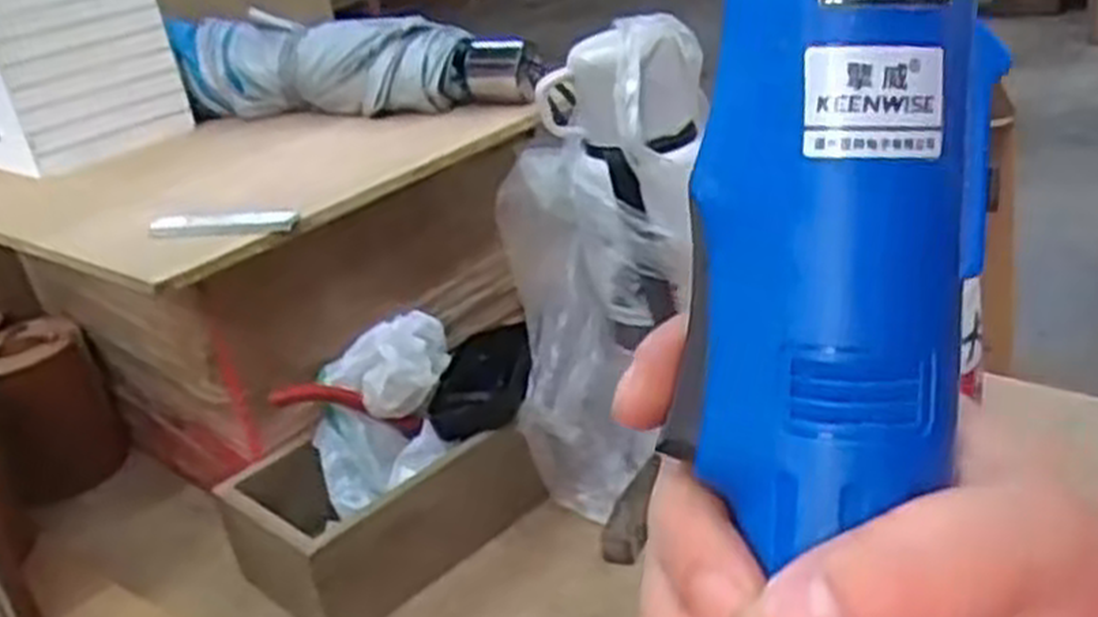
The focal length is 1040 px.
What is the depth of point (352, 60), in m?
0.681
